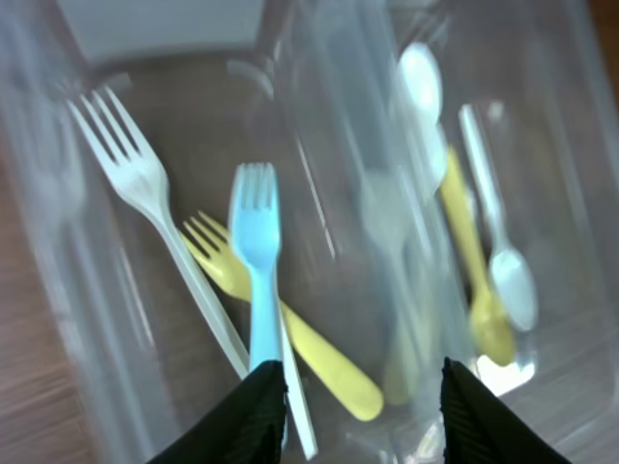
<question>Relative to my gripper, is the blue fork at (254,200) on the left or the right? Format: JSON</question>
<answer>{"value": "left"}</answer>
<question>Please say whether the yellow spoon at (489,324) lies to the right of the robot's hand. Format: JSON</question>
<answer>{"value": true}</answer>
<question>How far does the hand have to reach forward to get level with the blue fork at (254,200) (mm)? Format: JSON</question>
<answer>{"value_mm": 140}</answer>
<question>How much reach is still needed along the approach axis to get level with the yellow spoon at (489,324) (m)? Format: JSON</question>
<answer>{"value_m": 0.156}</answer>
